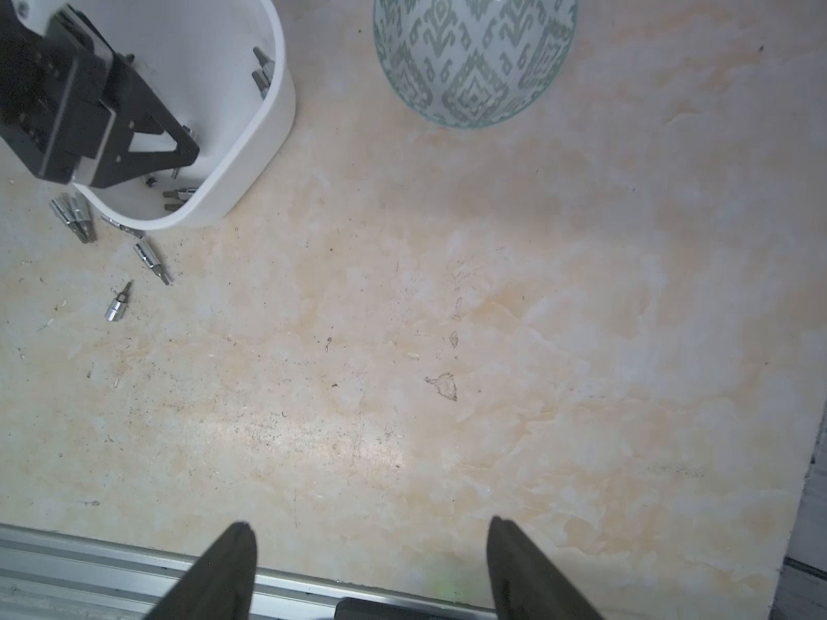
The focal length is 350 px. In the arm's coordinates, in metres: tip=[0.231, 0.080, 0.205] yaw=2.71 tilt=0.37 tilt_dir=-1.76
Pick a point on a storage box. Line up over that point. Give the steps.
Storage box: pixel (267, 126)
Spot straight below the gripper: (397, 367)
Gap right in the picture ~ -0.085 m
Gap up in the picture ~ 0.158 m
Picture right, in the arm's axes = (cos(yaw), sin(yaw)) = (cos(2.71), sin(2.71)) = (-0.908, 0.418)
Picture up, in the arm's axes = (-sin(yaw), cos(yaw)) = (-0.418, -0.908)
Move = gap right * picture right + gap up * picture up = -0.085 * (-0.908, 0.418) + 0.158 * (-0.418, -0.908) = (0.011, -0.179) m
Target = tip + move = (0.231, 0.080) + (0.011, -0.179) = (0.242, -0.099) m
Distance to move = sqrt(0.011**2 + (-0.179)**2) = 0.179 m
Already lined up (within 0.02 m)? 0.179 >= 0.02, so no
